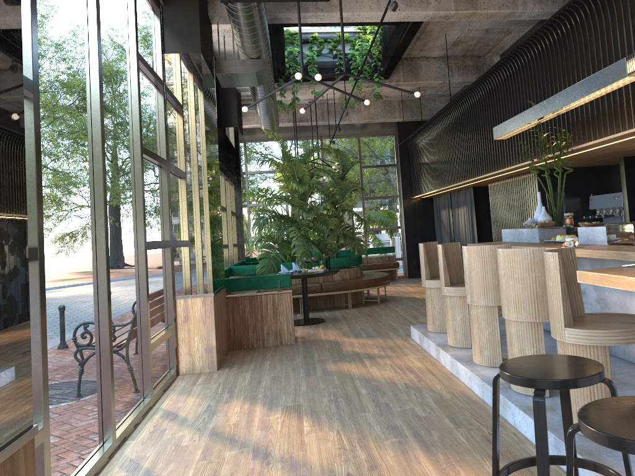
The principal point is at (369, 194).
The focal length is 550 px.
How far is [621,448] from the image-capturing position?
58.7 inches

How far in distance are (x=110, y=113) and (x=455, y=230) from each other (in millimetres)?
9185

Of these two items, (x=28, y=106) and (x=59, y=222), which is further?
(x=59, y=222)

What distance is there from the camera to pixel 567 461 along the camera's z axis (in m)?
1.70

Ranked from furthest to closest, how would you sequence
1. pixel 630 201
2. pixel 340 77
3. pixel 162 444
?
pixel 630 201
pixel 340 77
pixel 162 444

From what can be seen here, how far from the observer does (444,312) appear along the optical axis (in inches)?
233

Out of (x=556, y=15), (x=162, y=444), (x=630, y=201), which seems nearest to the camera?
(x=162, y=444)

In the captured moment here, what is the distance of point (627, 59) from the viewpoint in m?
4.11

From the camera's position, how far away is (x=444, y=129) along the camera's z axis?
11.0 metres

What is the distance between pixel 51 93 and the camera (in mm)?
3037

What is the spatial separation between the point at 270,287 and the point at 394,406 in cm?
300

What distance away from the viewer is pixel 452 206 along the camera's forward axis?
1233 cm

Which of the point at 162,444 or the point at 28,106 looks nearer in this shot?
the point at 28,106

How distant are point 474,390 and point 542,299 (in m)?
1.11

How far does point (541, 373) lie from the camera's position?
7.11ft

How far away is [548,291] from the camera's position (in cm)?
310

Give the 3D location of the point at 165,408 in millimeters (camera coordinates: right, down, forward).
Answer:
(-1633, 1717, 4398)

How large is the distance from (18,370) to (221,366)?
431 cm

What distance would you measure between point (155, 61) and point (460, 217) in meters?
7.77

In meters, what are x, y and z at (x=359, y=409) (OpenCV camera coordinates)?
(-0.07, 1.58, 4.03)

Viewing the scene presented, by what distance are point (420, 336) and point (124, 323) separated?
311cm

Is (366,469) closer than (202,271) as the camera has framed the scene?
Yes

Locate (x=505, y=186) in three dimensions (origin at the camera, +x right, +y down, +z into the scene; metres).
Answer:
(2.31, -0.12, 9.38)
